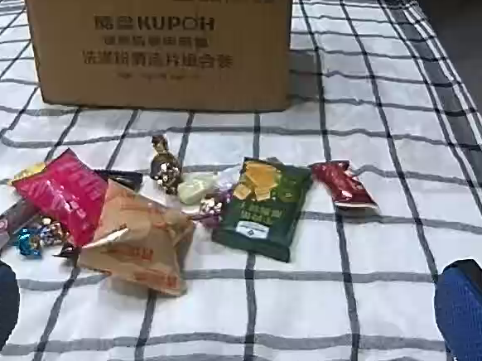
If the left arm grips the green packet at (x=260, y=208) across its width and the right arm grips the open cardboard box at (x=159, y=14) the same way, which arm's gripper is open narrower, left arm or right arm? Left arm.
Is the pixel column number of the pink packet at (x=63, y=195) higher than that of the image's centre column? No.
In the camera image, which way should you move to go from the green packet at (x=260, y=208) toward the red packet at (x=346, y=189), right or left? Right.
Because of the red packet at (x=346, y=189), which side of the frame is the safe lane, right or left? Left.
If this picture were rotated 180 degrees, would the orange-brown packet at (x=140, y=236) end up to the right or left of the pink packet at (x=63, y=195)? Left.
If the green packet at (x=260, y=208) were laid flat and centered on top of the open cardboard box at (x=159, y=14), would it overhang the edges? No.
